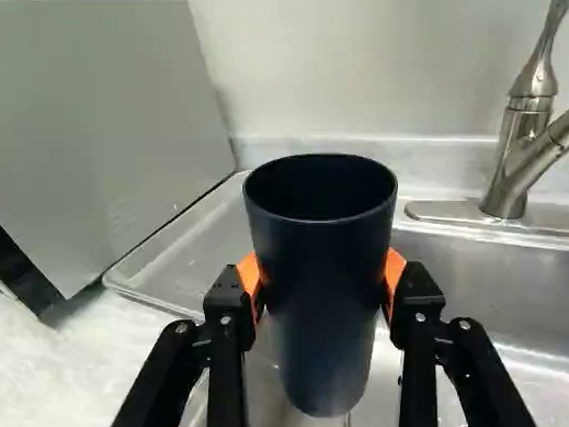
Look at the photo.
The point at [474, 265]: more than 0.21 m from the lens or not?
yep
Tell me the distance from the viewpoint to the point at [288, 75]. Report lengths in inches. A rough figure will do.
approx. 19 in
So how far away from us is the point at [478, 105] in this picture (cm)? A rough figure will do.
approx. 37 cm
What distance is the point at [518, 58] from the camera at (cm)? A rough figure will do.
approx. 31 cm
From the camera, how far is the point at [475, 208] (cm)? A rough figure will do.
approx. 36 cm
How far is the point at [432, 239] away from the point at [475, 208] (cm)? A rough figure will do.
approx. 8 cm
